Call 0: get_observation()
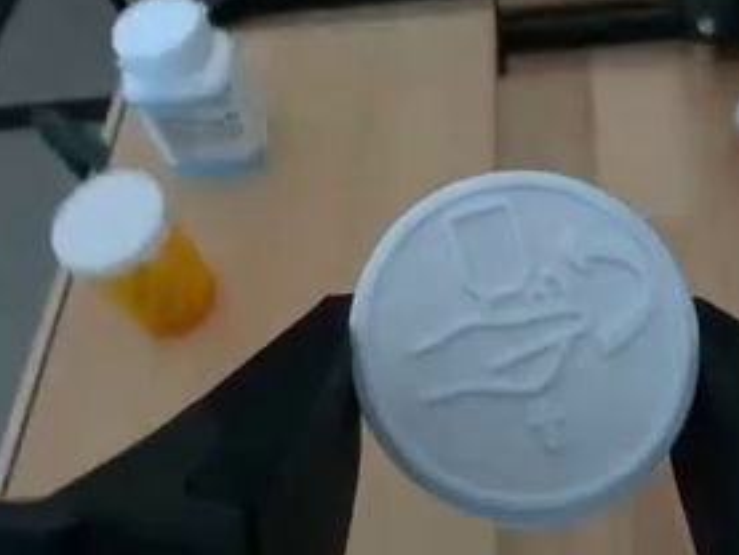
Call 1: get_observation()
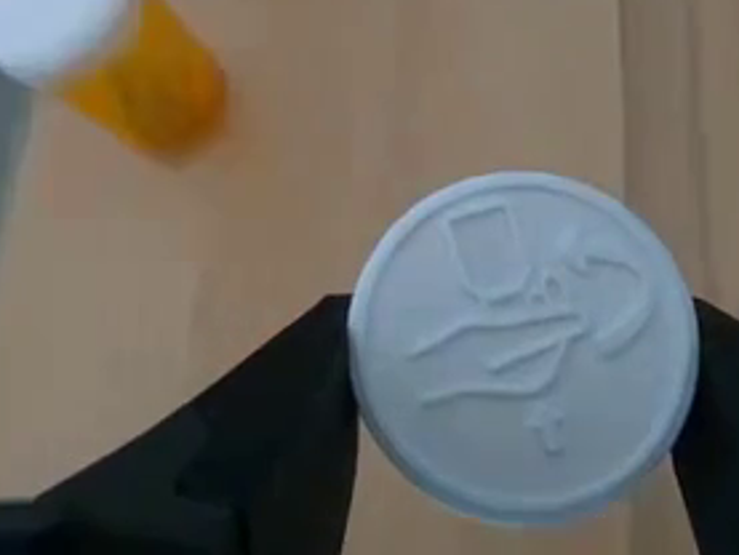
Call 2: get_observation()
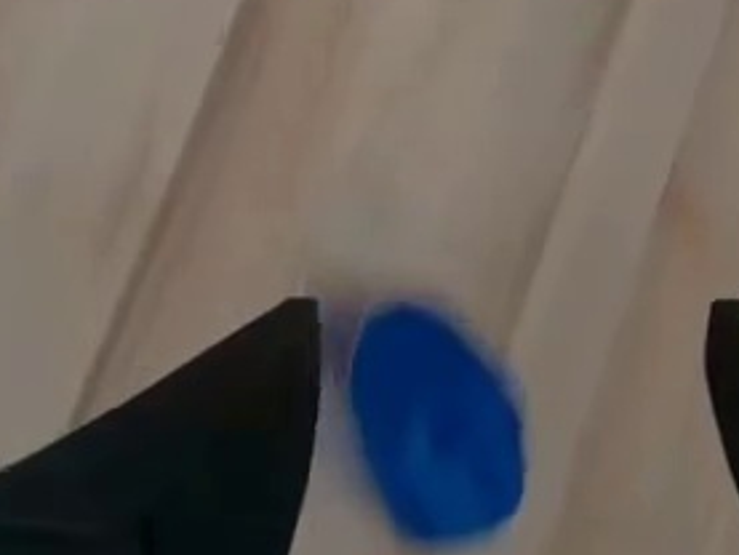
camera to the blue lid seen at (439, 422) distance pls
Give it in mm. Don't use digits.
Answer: Two hundred ten millimetres
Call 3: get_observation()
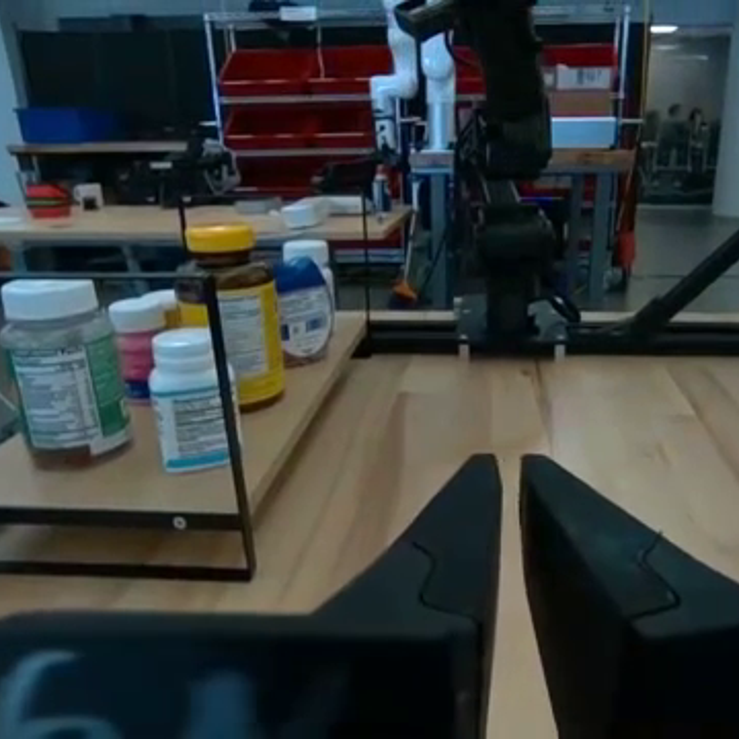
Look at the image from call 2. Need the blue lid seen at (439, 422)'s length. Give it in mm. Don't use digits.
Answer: Sixty-two millimetres
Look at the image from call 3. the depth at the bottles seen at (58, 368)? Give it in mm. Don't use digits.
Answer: Three hundred ninety-five millimetres
